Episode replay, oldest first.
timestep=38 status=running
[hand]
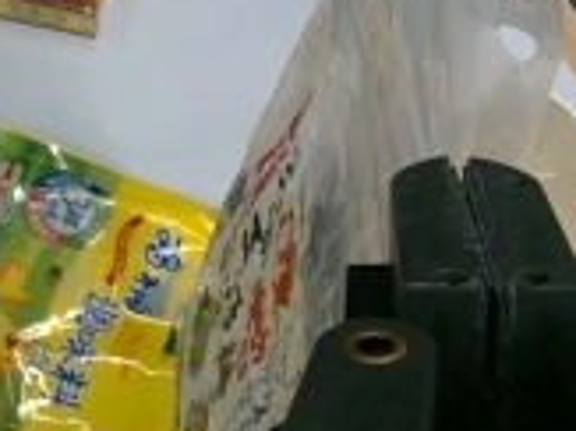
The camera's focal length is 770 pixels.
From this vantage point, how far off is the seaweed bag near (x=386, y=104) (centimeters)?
Its depth is about 13.4 centimetres.

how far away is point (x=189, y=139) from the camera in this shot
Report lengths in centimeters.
46.3 centimetres.

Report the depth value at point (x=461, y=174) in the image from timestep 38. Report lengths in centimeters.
Approximately 11.4 centimetres.

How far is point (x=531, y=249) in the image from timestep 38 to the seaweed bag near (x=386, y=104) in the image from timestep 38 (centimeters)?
I get 5.6 centimetres.

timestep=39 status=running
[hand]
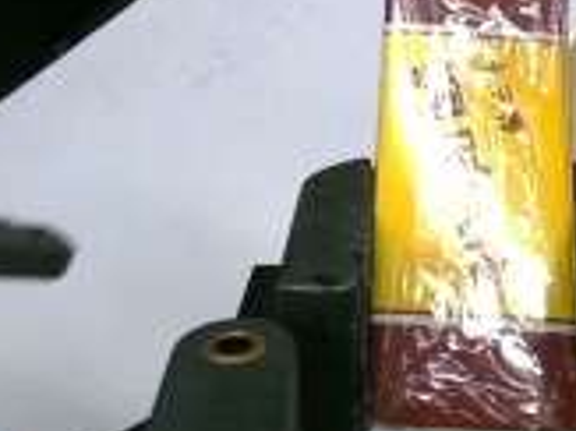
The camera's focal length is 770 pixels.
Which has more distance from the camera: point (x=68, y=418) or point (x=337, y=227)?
It's point (x=68, y=418).

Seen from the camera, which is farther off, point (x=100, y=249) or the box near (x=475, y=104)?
Point (x=100, y=249), it's more distant.

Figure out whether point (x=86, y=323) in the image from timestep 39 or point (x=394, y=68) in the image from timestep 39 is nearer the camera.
The nearer one is point (x=394, y=68) in the image from timestep 39.

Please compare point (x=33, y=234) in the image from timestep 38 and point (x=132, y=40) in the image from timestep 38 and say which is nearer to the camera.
I'd say point (x=33, y=234) in the image from timestep 38.

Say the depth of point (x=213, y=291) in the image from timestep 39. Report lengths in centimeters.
Close to 35.9 centimetres.

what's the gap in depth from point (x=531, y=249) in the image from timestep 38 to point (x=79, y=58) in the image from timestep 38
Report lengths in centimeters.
Point (x=79, y=58) in the image from timestep 38 sits 38.8 centimetres further back.

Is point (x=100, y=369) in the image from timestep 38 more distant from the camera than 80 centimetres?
No

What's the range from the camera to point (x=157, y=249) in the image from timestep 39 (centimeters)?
38.8 centimetres from the camera.

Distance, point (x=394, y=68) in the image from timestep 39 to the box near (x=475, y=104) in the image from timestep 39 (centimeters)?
approx 1.3 centimetres

